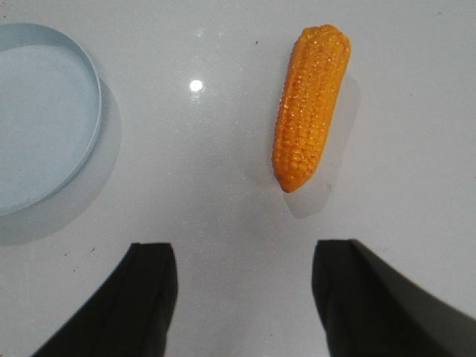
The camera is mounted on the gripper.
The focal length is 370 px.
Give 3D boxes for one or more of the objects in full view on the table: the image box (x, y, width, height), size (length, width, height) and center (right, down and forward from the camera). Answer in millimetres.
1. orange corn cob: [272, 25, 79, 167], [130, 42, 43], [54, -53, 293] mm

